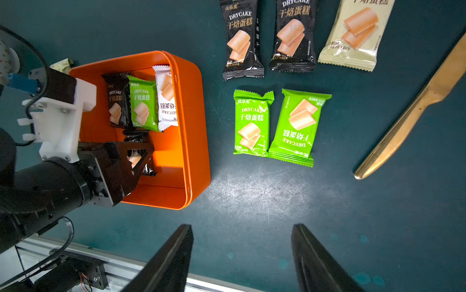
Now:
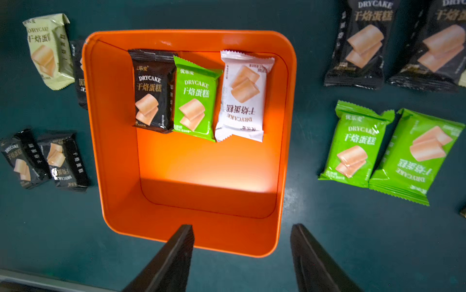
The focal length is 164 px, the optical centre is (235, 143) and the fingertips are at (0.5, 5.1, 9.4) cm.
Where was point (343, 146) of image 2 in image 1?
[241, 124]
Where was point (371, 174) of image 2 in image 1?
[269, 145]
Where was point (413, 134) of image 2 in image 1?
[288, 108]
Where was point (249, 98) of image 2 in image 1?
[173, 96]
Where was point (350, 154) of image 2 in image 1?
[247, 130]
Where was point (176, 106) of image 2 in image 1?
[132, 109]
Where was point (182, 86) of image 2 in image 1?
[134, 94]
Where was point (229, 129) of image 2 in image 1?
[165, 121]
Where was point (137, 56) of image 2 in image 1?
[107, 78]
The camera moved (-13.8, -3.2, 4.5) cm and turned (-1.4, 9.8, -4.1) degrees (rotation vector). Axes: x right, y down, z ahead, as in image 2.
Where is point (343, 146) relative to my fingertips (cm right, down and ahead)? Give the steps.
Same point in image 1: (241, 124)
Lens distortion: small
Corrected for the turn = (241, 124) rotated by (1.4, -9.8, 4.1) degrees = (214, 119)
Shift in x = 214 - 343 = -129 px
Pixels from centre = 214 - 235 = -21 px
Depth = (focal length * move right - pixels from centre * move ahead) / shift = (164 * (-13.8) - (-21) * 4.5) / (-129) = (-2263.2 - (-94.5)) / (-129) = -2168.7 / (-129) = 16.8 cm
Right of the camera = (x - centre x) * depth / focal length = (343 - 235) * 16.8 / 164 = 11.1 cm
Down from the camera = (y - centre y) * depth / focal length = (146 - 143) * 16.8 / 164 = 0.3 cm
Offset = (right, down, depth) - fingertips = (11.1, 0.3, 16.8) - (0.5, 5.1, 9.4) = (10.6, -4.8, 7.4) cm
Between the fingers? no
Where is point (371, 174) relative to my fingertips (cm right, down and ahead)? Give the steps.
Same point in image 1: (269, 145)
Lens distortion: small
Corrected for the turn = (269, 145) rotated by (1.4, -9.8, 4.1) degrees = (240, 142)
Shift in x = 240 - 371 = -131 px
Pixels from centre = 240 - 235 = 5 px
Depth = (focal length * move right - pixels from centre * move ahead) / shift = (164 * (-13.8) - 5 * 4.5) / (-131) = (-2263.2 - 22.5) / (-131) = -2285.7 / (-131) = 17.4 cm
Right of the camera ~ 14.5 cm
Down from the camera ~ 3.1 cm
Offset = (right, down, depth) - fingertips = (14.5, 3.1, 17.4) - (0.5, 5.1, 9.4) = (14.0, -2.0, 8.0) cm
Between the fingers? no
